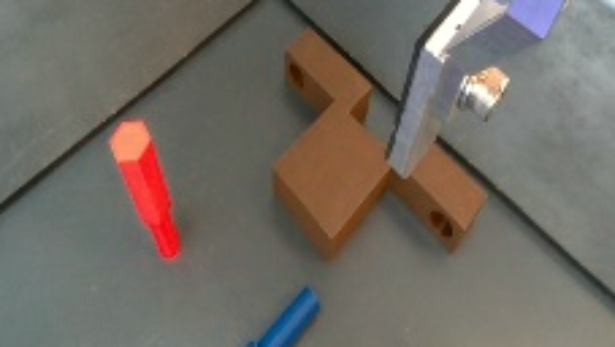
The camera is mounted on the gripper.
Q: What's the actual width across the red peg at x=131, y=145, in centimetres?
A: 2.1 centimetres
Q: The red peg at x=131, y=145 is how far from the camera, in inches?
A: 9.2 inches
